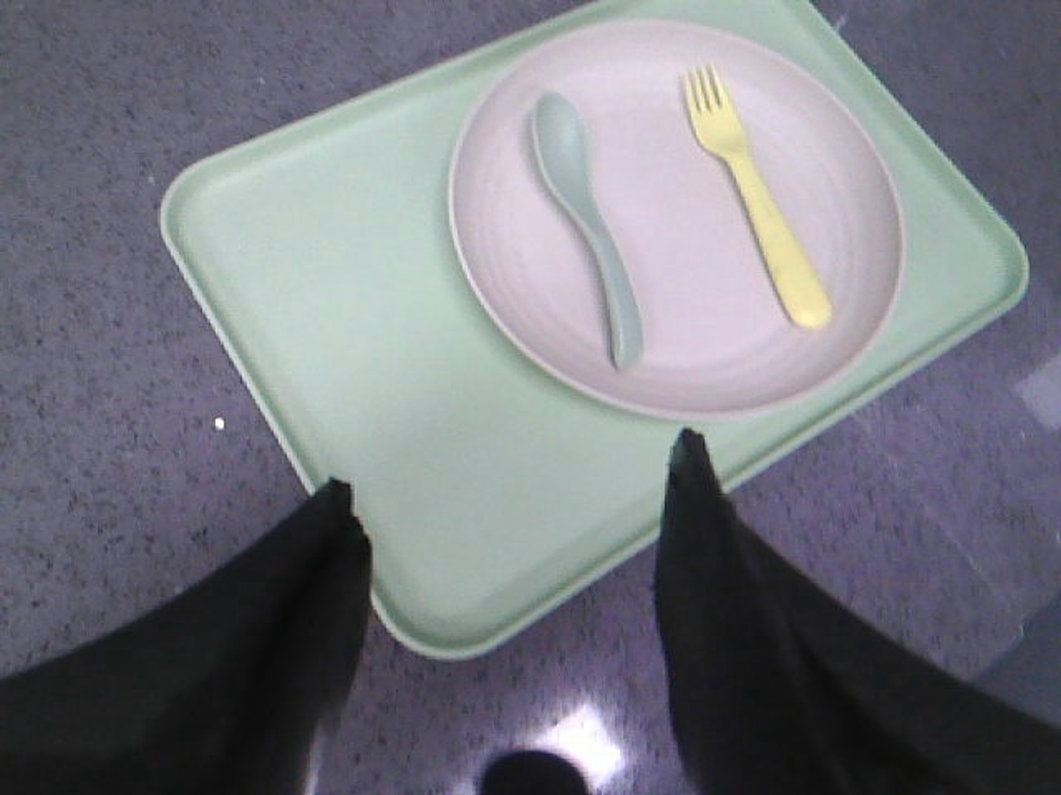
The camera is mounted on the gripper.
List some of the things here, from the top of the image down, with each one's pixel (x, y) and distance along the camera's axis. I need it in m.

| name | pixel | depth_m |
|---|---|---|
| yellow fork | [715, 121] | 0.444 |
| light blue spoon | [559, 136] | 0.421 |
| light green tray | [319, 252] | 0.389 |
| pink plate | [720, 345] | 0.398 |

